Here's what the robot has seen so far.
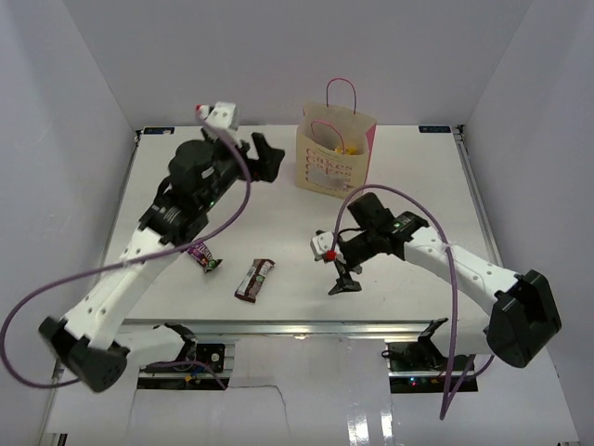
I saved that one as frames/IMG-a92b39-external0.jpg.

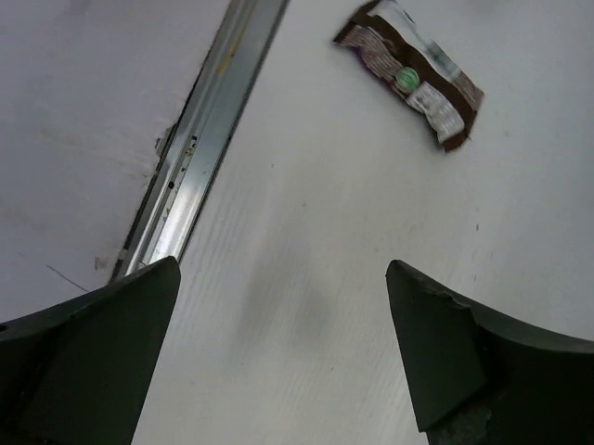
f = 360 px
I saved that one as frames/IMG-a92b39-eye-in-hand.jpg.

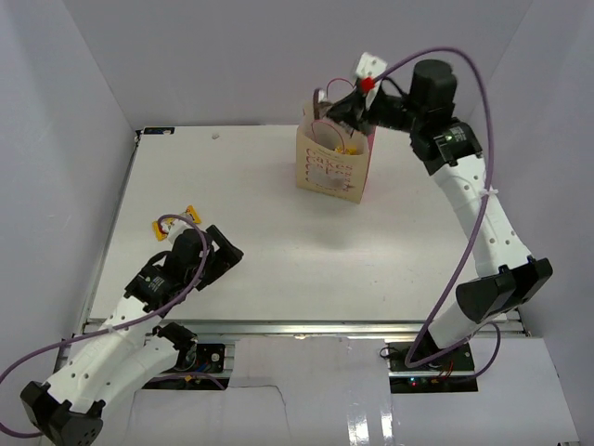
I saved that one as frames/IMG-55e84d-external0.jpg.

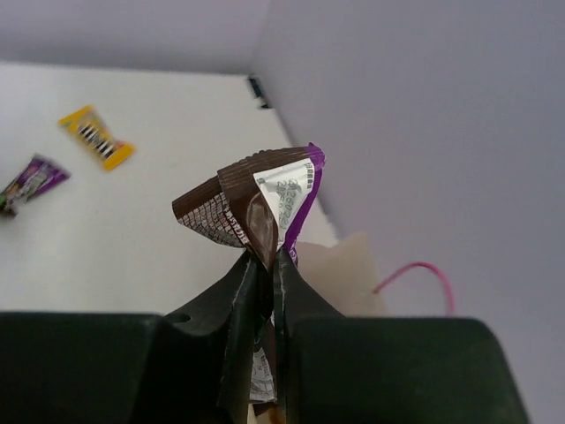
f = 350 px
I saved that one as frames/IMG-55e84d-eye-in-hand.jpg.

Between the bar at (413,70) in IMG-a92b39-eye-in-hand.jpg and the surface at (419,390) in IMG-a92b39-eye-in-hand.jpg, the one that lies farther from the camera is the bar at (413,70) in IMG-a92b39-eye-in-hand.jpg.
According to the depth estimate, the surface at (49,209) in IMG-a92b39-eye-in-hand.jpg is 0.260 m from the camera.
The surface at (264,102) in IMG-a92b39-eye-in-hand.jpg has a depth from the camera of 0.280 m.
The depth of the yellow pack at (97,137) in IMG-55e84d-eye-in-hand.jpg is 0.606 m.
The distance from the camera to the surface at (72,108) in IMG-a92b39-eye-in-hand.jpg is 0.266 m.
